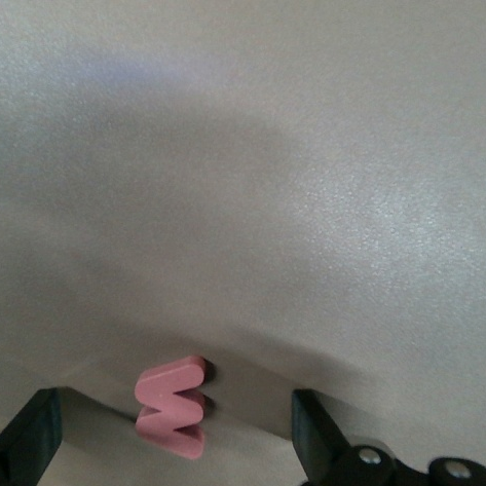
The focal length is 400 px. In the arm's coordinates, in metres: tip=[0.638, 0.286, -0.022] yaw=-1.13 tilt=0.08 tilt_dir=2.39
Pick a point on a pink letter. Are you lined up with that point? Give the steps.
Pink letter: at (172, 404)
Spot straight below the gripper: (177, 393)
Gap right in the picture ~ 0.002 m
Gap up in the picture ~ 0.010 m, after correcting for the viewing angle (in raw pixels, the point is below the landing spot)
Picture right, in the arm's axes = (cos(yaw), sin(yaw)) = (cos(-1.13), sin(-1.13)) = (0.427, -0.904)
Picture up, in the arm's axes = (-sin(yaw), cos(yaw)) = (0.904, 0.427)
Move = gap right * picture right + gap up * picture up = 0.002 * (0.427, -0.904) + 0.010 * (0.904, 0.427) = (0.010, 0.002) m
Goal = tip + move = (0.638, 0.286) + (0.010, 0.002) = (0.648, 0.288) m
Length of the move = sqrt(0.010**2 + 0.002**2) = 0.010 m
Lined up (within 0.02 m)? 0.010 < 0.02, so yes
